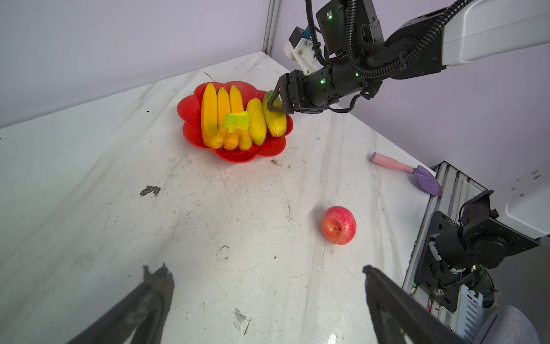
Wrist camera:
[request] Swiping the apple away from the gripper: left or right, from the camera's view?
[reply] right
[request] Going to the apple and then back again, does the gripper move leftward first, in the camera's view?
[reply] no
